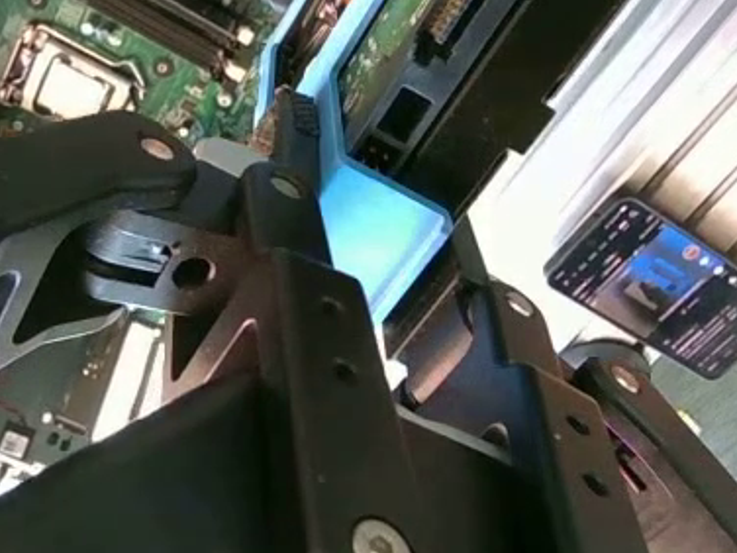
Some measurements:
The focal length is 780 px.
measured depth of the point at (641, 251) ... 19.9 inches
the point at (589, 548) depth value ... 3.1 inches
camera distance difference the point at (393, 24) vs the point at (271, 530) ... 2.9 inches
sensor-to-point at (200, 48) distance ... 15.9 inches
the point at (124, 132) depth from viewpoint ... 4.1 inches
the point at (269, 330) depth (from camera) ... 3.4 inches
